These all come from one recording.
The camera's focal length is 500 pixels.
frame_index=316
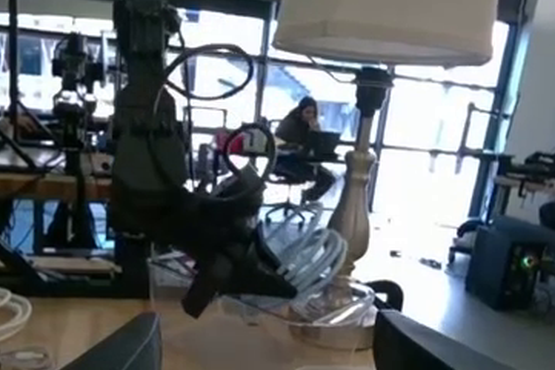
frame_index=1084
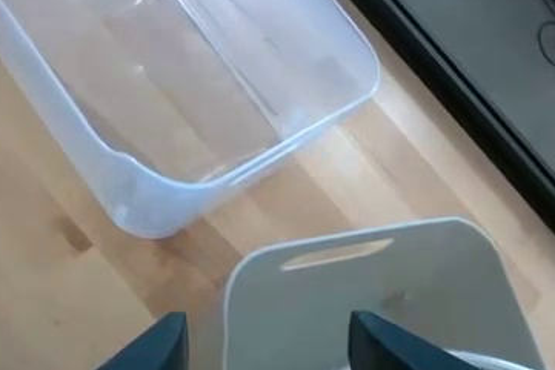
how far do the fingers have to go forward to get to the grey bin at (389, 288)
14.3 cm.
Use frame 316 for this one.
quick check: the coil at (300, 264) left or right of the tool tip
Right.
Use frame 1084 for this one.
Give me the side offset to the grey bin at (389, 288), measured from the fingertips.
Right by 7.1 cm.
